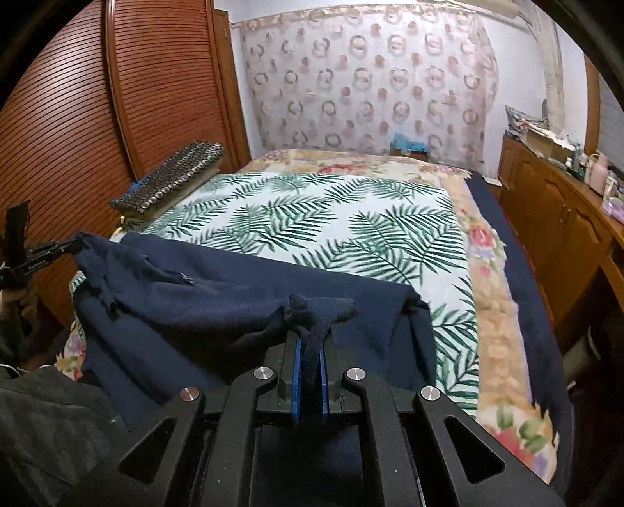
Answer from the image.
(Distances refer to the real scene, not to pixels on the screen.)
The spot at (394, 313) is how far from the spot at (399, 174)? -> about 44.4in
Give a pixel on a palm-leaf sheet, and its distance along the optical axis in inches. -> (312, 218), 14.5in
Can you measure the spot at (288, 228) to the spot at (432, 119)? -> about 76.1in
